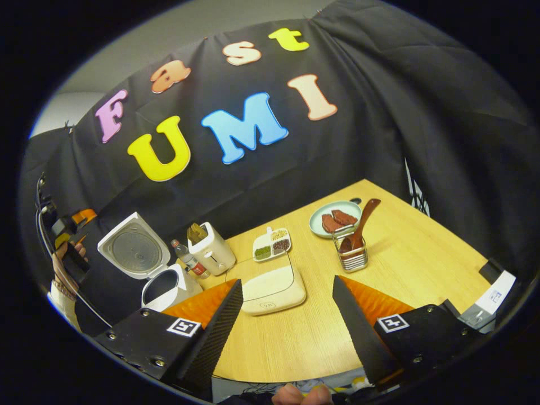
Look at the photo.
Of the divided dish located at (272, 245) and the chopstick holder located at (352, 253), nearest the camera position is the chopstick holder.
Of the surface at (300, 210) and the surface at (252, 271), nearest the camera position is the surface at (252, 271).
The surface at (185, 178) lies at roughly eighty-two centimetres from the camera.
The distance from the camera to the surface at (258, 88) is seventy-two centimetres.
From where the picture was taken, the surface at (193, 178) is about eighty-three centimetres away.
